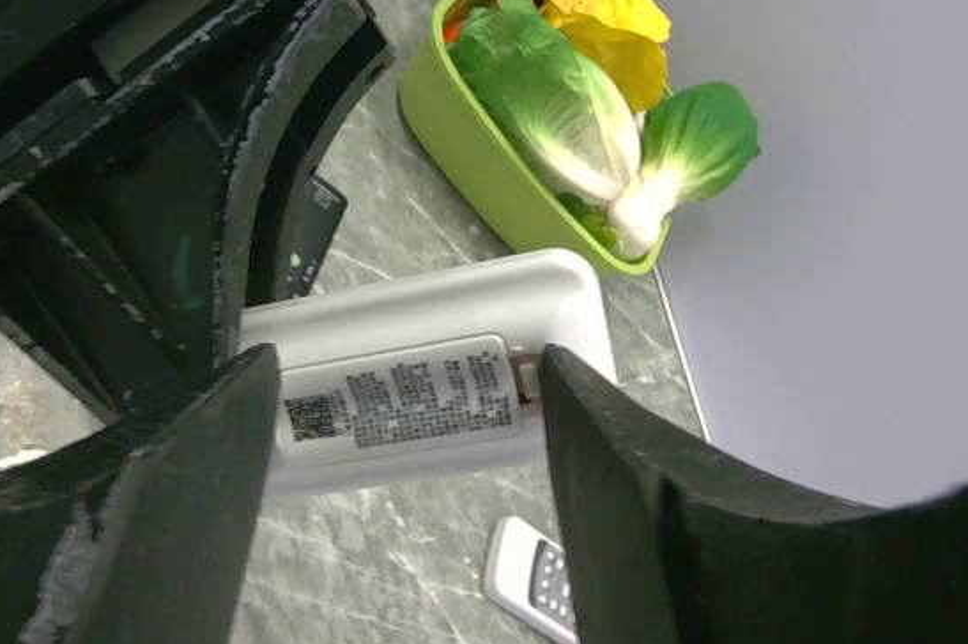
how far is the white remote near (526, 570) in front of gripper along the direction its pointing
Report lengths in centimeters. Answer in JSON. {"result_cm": 5.9}
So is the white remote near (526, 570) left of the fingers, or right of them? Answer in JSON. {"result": "right"}
